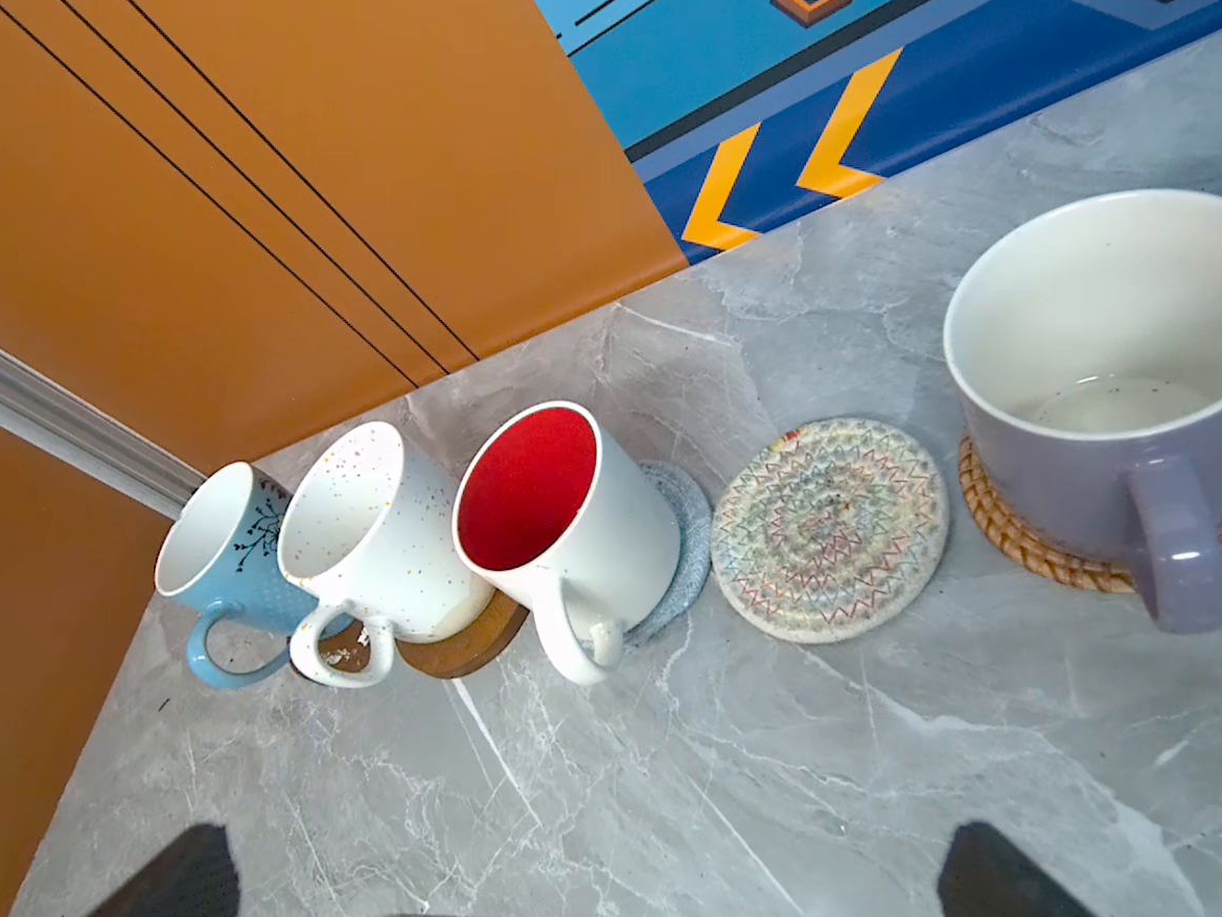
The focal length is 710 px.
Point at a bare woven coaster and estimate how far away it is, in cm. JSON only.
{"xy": [827, 529], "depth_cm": 31.8}
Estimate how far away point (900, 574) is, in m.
0.29
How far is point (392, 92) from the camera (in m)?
0.43
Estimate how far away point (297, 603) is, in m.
0.43
